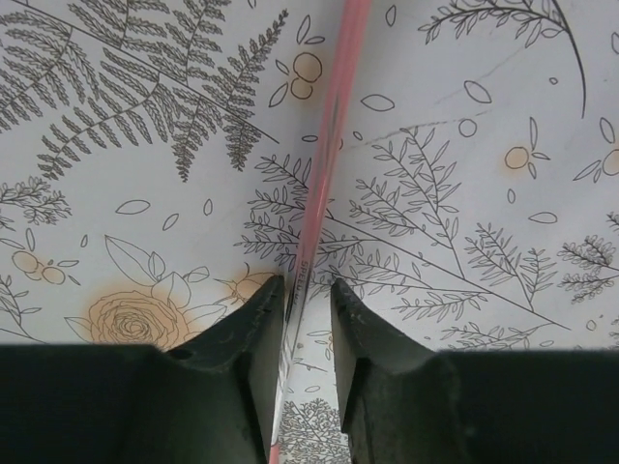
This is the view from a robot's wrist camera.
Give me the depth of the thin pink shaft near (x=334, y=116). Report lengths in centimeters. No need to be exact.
The camera is 12 cm from the thin pink shaft near (x=334, y=116).
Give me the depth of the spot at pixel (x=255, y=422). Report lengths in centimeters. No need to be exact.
The camera is 7 cm from the spot at pixel (x=255, y=422).
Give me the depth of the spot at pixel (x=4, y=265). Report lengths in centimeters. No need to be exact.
The camera is 14 cm from the spot at pixel (x=4, y=265).
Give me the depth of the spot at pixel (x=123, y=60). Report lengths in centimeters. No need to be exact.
The camera is 11 cm from the spot at pixel (x=123, y=60).
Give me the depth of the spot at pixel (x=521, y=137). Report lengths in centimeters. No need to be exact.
The camera is 13 cm from the spot at pixel (x=521, y=137).
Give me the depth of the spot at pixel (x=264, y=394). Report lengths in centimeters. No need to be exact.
The camera is 9 cm from the spot at pixel (x=264, y=394).
